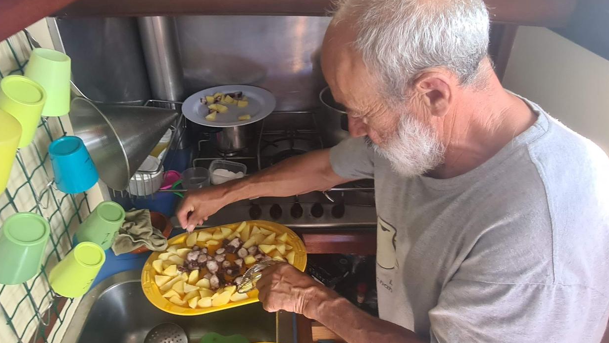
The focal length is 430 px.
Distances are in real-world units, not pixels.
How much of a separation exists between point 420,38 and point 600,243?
0.44 meters

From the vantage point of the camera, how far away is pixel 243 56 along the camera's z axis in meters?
1.63

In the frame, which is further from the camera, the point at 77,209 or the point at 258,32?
the point at 258,32

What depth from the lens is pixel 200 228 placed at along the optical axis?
4.28 feet

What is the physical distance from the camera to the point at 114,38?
1.31 m

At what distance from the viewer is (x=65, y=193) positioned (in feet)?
3.24

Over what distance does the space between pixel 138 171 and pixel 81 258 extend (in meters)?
0.40

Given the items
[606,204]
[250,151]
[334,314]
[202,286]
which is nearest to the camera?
[606,204]

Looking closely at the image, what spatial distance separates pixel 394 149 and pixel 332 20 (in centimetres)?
27

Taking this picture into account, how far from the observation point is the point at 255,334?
127 cm

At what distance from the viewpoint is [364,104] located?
778 mm

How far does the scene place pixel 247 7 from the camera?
1077 millimetres

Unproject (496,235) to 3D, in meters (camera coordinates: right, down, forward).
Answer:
(0.31, 0.10, 0.72)

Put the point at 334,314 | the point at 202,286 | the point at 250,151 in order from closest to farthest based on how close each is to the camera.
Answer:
the point at 334,314
the point at 202,286
the point at 250,151

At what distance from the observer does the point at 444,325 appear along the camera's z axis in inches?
29.7

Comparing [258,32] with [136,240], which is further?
[258,32]

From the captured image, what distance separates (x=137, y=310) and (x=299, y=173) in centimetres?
63

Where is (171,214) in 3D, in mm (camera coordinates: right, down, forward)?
(-425, 135, 1336)

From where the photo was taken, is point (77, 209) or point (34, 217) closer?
point (34, 217)

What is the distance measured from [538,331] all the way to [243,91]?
48.7 inches

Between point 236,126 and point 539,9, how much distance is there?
964 millimetres

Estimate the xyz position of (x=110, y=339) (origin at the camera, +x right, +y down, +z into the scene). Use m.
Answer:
(-0.56, 0.48, 1.22)

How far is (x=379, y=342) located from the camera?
2.89 ft
